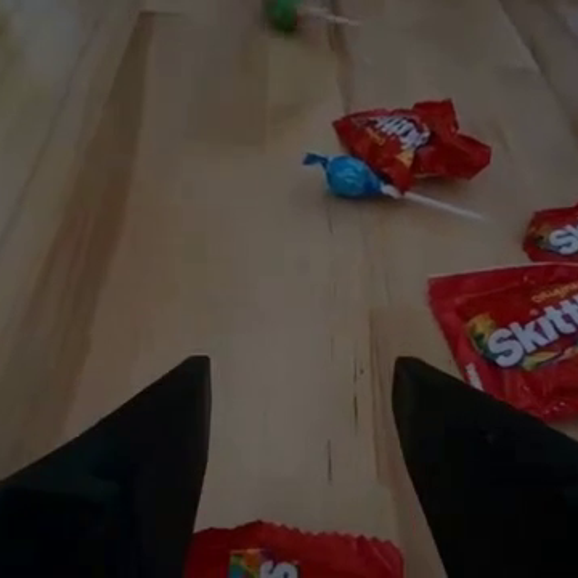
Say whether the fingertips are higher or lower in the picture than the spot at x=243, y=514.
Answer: Higher.
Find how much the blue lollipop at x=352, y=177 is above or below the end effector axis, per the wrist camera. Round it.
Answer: Up 2 centimetres.
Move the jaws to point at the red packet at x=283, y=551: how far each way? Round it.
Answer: Left 0 centimetres, then down 6 centimetres.
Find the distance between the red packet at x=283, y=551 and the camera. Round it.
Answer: About 15 centimetres.
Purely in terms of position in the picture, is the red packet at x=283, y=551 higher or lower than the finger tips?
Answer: Lower.
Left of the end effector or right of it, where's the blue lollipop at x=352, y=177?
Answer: Right.
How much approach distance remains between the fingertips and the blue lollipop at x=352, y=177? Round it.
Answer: About 16 centimetres.
